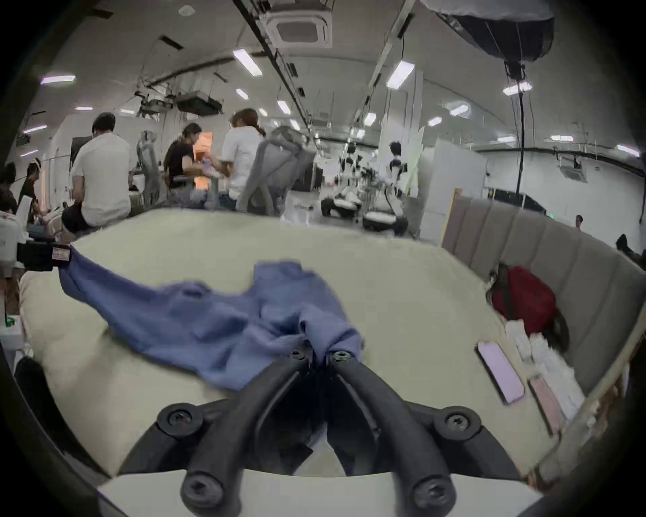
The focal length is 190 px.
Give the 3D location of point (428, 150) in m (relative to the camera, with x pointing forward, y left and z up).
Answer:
(2.603, -1.789, 1.835)

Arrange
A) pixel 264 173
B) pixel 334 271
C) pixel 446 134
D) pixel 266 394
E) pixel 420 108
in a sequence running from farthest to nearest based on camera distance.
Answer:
1. pixel 446 134
2. pixel 420 108
3. pixel 264 173
4. pixel 334 271
5. pixel 266 394

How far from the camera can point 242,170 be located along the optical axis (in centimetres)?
107.3

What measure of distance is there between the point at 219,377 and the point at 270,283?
262 millimetres

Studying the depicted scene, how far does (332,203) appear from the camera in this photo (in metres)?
3.537

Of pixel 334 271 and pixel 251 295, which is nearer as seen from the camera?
pixel 251 295

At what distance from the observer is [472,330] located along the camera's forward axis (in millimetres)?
351

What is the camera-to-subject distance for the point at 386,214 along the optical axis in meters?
2.813

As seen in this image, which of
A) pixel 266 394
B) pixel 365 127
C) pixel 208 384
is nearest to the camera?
pixel 266 394

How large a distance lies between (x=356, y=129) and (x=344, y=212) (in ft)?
16.907

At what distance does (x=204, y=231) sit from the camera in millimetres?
710

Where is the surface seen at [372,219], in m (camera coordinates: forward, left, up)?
(2.764, -0.734, 0.577)

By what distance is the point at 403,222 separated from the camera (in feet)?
8.800

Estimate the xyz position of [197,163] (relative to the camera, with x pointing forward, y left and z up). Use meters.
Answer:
(1.215, 1.024, 0.774)

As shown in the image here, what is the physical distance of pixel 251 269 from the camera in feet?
1.592

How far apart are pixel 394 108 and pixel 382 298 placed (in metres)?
6.318

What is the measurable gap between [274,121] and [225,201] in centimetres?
754.5

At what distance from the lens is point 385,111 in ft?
14.769

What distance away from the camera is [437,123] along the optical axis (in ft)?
15.714

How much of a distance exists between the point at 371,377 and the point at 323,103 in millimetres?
8597

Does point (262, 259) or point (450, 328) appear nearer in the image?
point (450, 328)

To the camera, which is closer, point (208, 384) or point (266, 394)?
point (266, 394)

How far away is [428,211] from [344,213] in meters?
1.566
